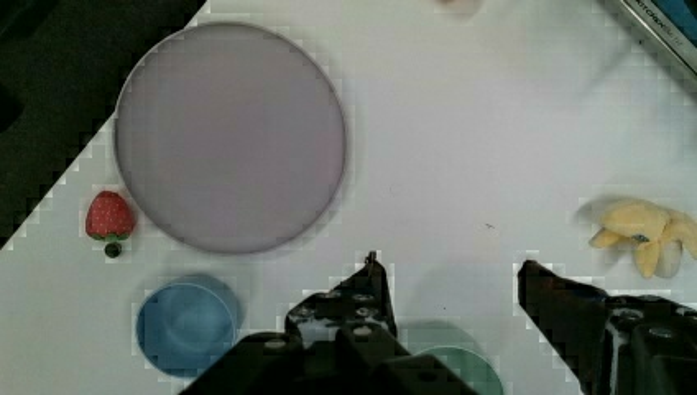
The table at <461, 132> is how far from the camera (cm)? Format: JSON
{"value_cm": 51.0}
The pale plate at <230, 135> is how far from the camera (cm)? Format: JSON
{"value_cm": 49.5}
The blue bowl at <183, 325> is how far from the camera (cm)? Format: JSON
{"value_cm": 49.7}
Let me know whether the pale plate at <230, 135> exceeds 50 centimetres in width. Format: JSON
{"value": false}
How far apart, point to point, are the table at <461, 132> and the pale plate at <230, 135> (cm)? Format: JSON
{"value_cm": 22.8}
